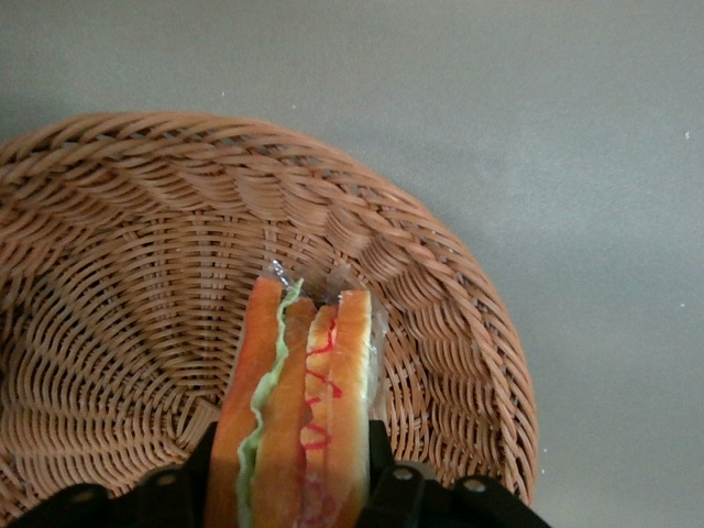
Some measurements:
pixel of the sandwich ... (298, 407)
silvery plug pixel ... not in this picture
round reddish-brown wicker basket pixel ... (122, 264)
